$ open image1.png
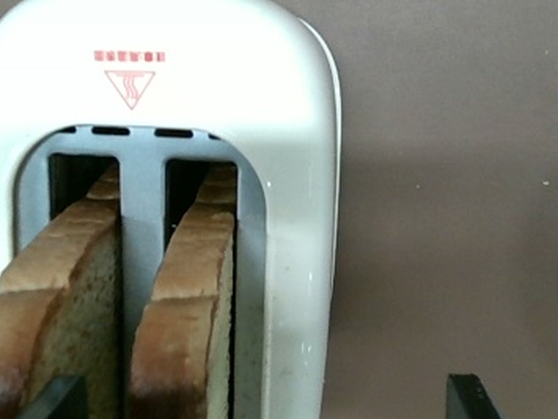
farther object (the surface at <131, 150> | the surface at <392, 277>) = The surface at <392, 277>.
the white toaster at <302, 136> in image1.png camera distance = 21 cm.
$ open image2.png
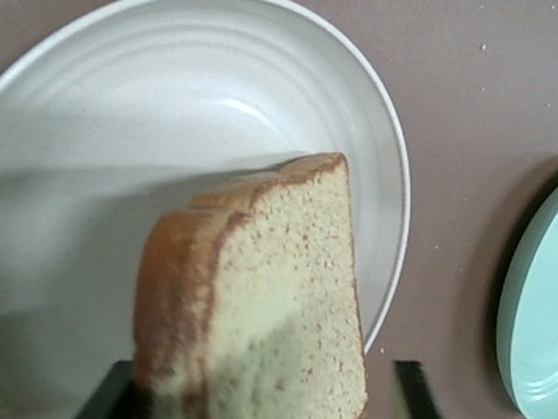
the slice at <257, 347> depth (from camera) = 16 cm.
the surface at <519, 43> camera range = 36 cm.
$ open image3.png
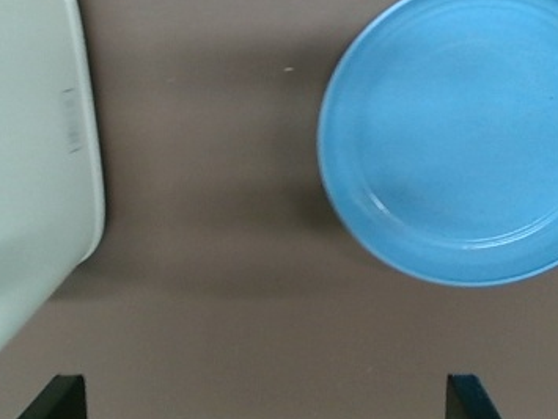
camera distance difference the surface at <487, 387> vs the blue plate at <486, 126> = 8 cm.
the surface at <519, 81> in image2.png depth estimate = 36 cm.
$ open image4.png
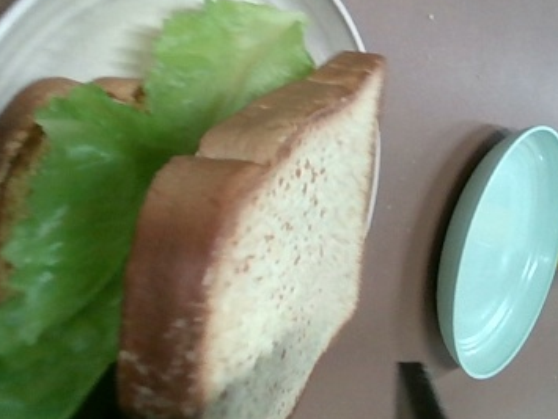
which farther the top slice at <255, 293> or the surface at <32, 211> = The surface at <32, 211>.
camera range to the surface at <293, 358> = 17 cm.
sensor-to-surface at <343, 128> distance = 16 cm.
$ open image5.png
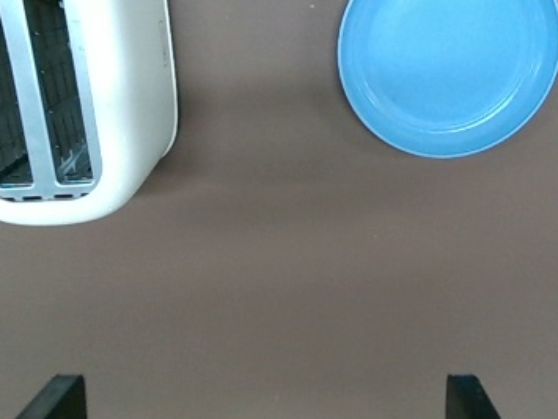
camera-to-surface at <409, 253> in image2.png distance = 34 cm.
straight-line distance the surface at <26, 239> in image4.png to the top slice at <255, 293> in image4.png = 9 cm.
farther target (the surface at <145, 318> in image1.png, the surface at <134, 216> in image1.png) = The surface at <134, 216> in image1.png.
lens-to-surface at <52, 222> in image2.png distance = 21 cm.
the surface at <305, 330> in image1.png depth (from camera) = 22 cm.
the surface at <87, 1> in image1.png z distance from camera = 20 cm.
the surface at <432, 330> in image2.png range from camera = 38 cm.
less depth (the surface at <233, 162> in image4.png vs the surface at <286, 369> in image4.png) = The surface at <233, 162> in image4.png.
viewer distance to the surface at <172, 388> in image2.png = 14 cm.
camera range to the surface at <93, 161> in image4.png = 18 cm.
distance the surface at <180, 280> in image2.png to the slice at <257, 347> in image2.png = 3 cm.
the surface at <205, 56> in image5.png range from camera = 55 cm.
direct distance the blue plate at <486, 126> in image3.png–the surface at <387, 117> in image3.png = 6 cm.
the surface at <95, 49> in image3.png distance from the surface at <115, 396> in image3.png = 27 cm.
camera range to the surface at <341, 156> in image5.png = 58 cm.
